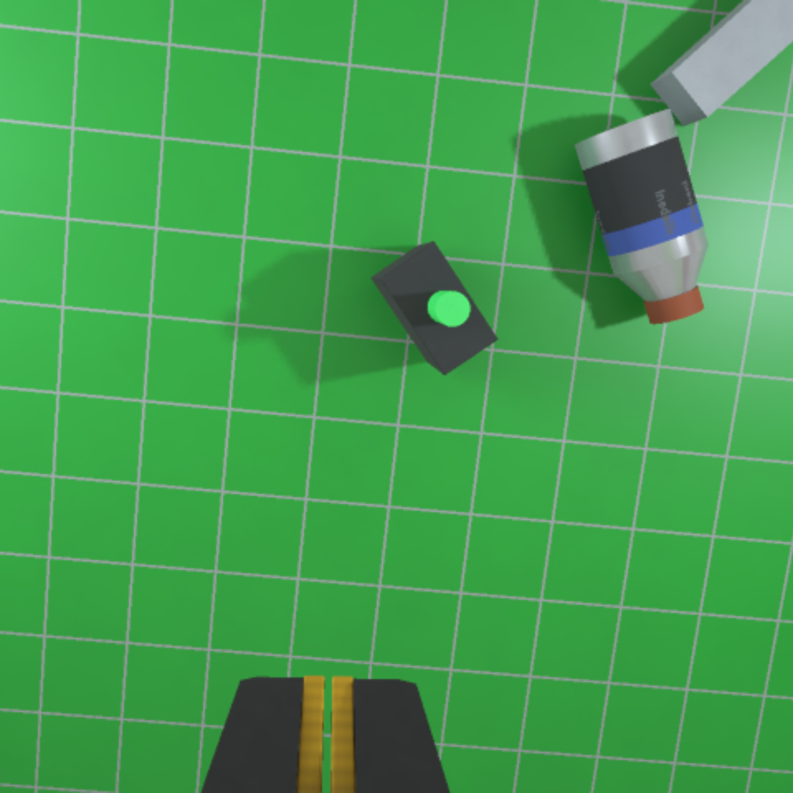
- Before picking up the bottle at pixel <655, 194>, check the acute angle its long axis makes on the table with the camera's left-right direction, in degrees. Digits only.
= 71
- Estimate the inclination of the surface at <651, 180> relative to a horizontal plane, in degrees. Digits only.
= 6
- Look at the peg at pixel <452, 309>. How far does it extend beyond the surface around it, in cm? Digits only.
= 2.7
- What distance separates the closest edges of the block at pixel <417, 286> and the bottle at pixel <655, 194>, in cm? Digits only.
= 8.3
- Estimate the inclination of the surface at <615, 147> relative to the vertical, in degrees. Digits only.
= 55
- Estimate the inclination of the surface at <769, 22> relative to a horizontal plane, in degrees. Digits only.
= 0
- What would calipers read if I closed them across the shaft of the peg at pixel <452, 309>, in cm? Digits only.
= 1.7
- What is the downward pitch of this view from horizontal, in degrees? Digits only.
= 80
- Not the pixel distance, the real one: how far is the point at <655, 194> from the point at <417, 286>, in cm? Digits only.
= 13.8
